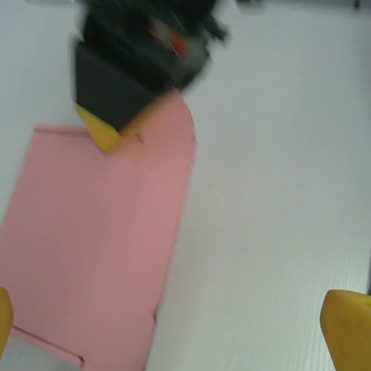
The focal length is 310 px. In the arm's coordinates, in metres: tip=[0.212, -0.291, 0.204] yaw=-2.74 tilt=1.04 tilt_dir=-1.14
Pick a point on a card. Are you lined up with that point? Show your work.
Card: pixel (99, 245)
Where the gripper would land if lowered straight down: (184, 357)
Gap right in the image ≈ -0.052 m
Gap up in the image ≈ 0.057 m
Image right, in the arm's axes = (cos(yaw), sin(yaw)) = (cos(-2.74), sin(-2.74)) = (-0.920, -0.391)
Image up, in the arm's axes = (-sin(yaw), cos(yaw)) = (0.391, -0.920)
Move = gap right × image right + gap up × image up = -0.052 × (-0.920, -0.391) + 0.057 × (0.391, -0.920) = (0.070, -0.032) m
New position = tip + move = (0.212, -0.291) + (0.070, -0.032) = (0.282, -0.323) m
Distance to move = √(0.070² + (-0.032)²) = 0.077 m
Lined up (within 0.02 m)? 0.077 ≥ 0.02, so no
